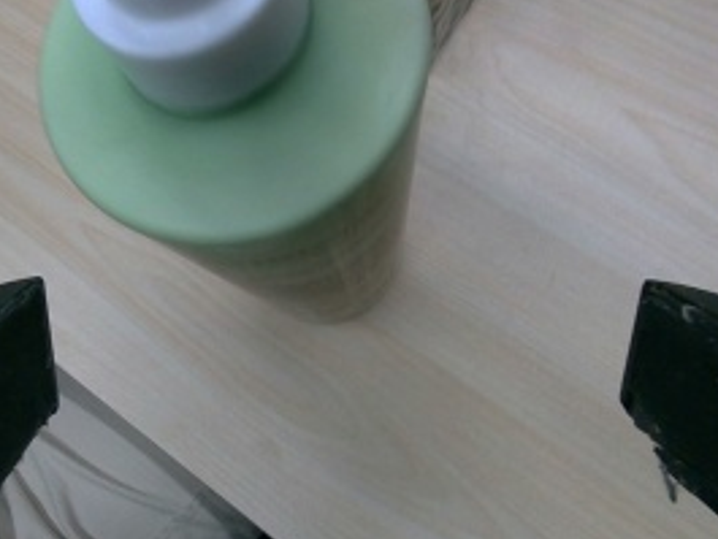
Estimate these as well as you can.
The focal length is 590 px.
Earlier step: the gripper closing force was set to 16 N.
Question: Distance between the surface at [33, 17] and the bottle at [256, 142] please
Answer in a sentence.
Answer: The bottle at [256, 142] lies at a distance from the surface at [33, 17] of about 0.30 m.

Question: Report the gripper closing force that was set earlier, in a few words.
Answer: 16 N

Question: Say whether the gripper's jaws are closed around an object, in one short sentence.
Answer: No, the jaws are apart with nothing held between them.

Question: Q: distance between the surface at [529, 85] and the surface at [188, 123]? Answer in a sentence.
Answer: The straight-line distance between the surface at [529, 85] and the surface at [188, 123] is 0.24 m.

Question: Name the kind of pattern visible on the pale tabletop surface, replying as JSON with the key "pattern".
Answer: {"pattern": "wood grain"}

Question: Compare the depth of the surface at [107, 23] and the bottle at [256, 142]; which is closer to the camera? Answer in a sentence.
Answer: When the surface at [107, 23] and the bottle at [256, 142] are compared by distance to the camera, the closer is the surface at [107, 23].

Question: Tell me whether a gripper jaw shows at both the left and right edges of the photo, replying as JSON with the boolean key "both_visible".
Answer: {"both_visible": true}

